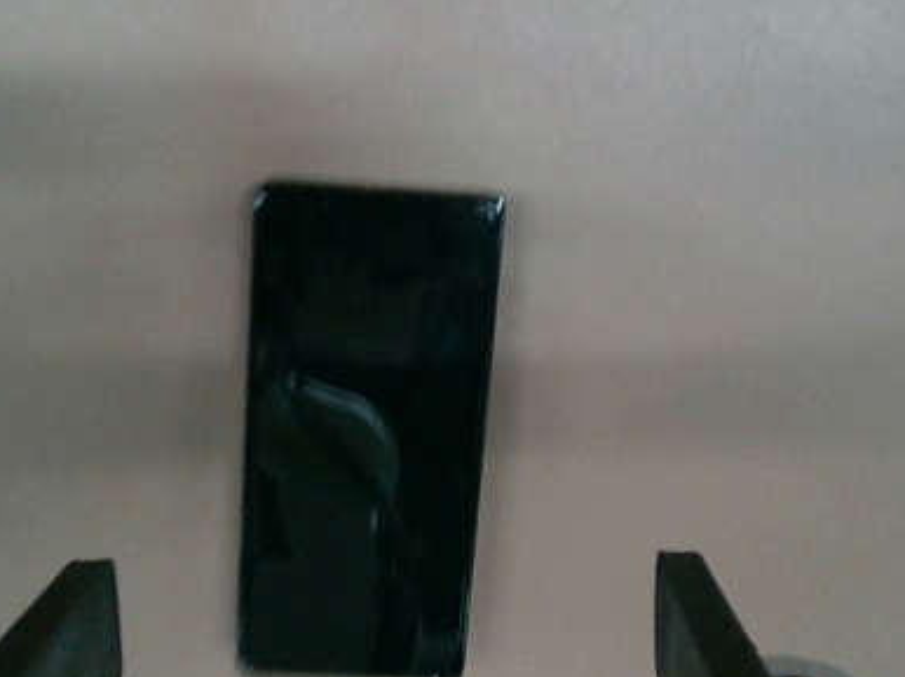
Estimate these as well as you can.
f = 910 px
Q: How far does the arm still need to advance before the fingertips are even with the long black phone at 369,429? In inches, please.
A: 4.2 inches
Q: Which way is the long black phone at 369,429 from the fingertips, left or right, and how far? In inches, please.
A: left: 0.5 inches
